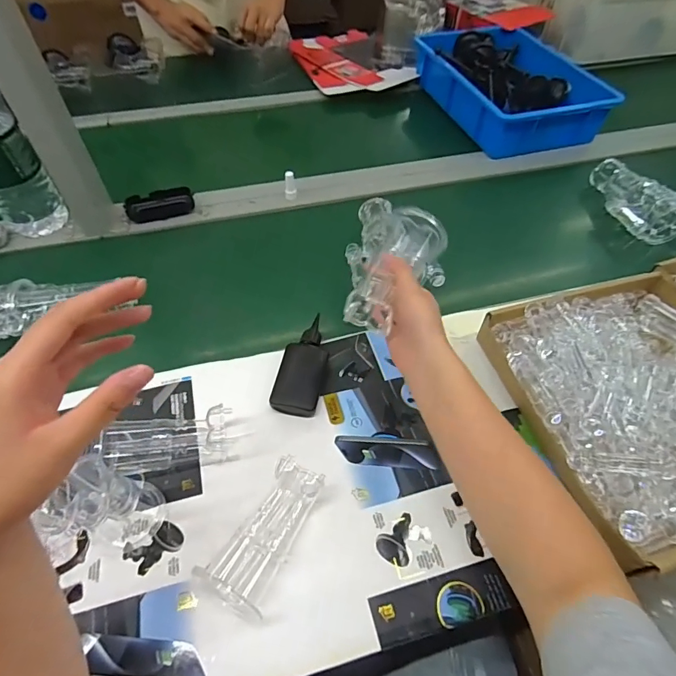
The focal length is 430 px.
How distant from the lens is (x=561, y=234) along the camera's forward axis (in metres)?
0.816

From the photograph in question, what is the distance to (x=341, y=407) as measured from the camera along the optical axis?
514mm

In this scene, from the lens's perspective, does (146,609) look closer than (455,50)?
Yes

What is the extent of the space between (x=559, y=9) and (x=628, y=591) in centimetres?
146.3

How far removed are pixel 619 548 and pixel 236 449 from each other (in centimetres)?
39.0

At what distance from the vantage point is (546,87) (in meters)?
0.860

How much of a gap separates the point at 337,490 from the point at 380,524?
56 millimetres

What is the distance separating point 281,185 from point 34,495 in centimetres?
65.3

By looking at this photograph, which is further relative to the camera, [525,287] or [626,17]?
[626,17]

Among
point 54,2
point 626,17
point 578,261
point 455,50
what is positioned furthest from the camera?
point 54,2

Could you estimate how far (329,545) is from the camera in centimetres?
42.2

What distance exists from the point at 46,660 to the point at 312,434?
0.288 meters

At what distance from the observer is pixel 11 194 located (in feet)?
2.230

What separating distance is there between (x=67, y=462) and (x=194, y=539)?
0.244 meters

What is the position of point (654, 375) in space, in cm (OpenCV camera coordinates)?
(35.6, 4.2, 47.9)

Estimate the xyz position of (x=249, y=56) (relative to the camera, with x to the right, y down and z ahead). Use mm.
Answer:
(-229, -726, 1101)

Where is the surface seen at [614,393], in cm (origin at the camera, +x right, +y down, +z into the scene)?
(30.3, 6.1, 46.8)

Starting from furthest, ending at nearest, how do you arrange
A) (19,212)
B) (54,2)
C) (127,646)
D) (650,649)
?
(54,2), (19,212), (127,646), (650,649)

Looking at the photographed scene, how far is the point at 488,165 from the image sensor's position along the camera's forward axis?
2.764ft

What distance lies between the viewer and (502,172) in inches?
33.31

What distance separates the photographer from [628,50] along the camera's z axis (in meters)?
1.159

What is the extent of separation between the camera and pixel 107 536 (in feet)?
1.388

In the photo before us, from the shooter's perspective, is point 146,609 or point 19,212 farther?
point 19,212
